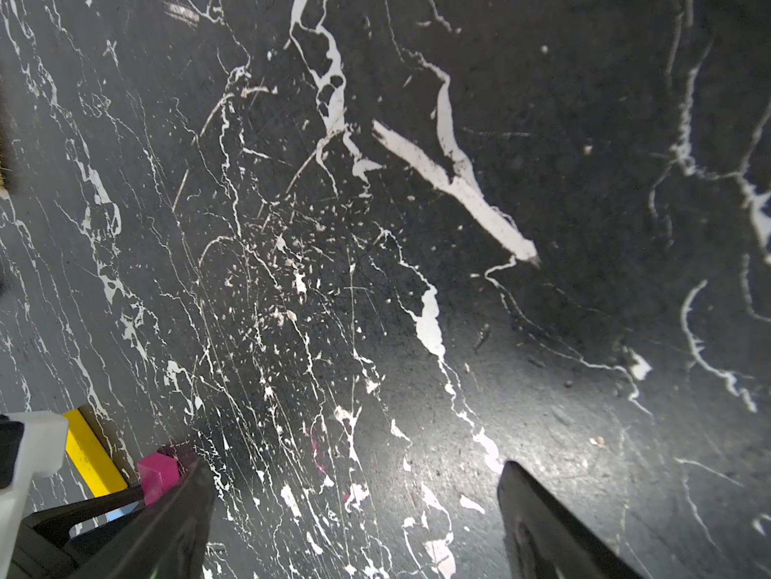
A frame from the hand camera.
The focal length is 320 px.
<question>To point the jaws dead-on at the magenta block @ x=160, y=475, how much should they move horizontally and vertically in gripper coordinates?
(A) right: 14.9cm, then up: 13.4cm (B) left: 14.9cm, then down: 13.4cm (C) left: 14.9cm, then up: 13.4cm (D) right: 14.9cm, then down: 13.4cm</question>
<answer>B</answer>
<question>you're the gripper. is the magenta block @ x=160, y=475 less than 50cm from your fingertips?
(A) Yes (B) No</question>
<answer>A</answer>
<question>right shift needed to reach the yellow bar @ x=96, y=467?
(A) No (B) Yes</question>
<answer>A</answer>
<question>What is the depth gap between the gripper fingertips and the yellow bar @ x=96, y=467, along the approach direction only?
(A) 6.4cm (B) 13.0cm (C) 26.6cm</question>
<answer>B</answer>
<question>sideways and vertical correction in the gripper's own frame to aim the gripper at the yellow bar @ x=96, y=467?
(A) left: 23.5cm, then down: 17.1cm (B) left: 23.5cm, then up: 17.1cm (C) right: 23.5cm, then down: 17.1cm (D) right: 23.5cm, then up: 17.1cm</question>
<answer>A</answer>
